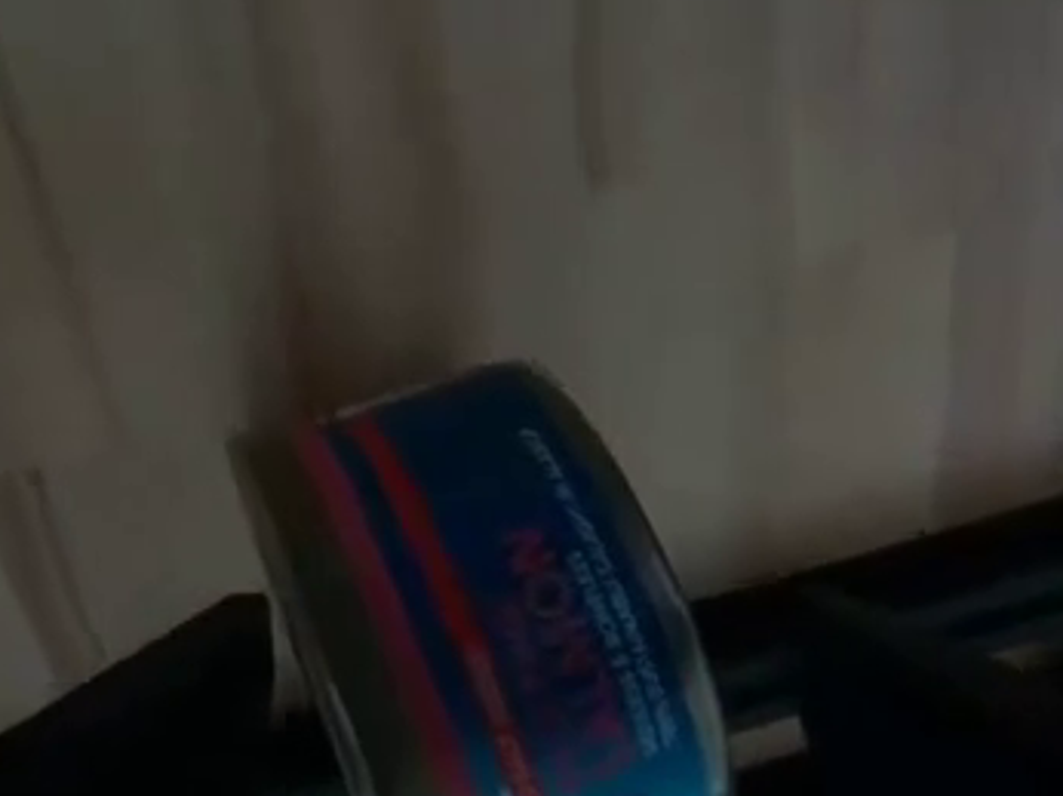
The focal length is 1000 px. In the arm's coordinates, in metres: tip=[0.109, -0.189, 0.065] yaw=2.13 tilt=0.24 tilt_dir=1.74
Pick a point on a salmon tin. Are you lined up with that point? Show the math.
Salmon tin: pixel (471, 576)
Going straight down, the gripper lands at: (526, 609)
Error right in the image ≈ -0.006 m
Error up in the image ≈ 0.002 m
Image right, in the arm's axes = (cos(yaw), sin(yaw)) = (cos(2.13), sin(2.13)) = (-0.531, 0.848)
Image up, in the arm's axes = (-sin(yaw), cos(yaw)) = (-0.848, -0.531)
Move = error right · image right + error up · image up = -0.006 · (-0.531, 0.848) + 0.002 · (-0.848, -0.531) = (0.001, -0.006) m
Goal = tip + move = (0.109, -0.189) + (0.001, -0.006) = (0.110, -0.195) m
Length of the move = √(0.001² + (-0.006)²) = 0.006 m
Lined up (within 0.02 m)? 0.006 < 0.02, so yes
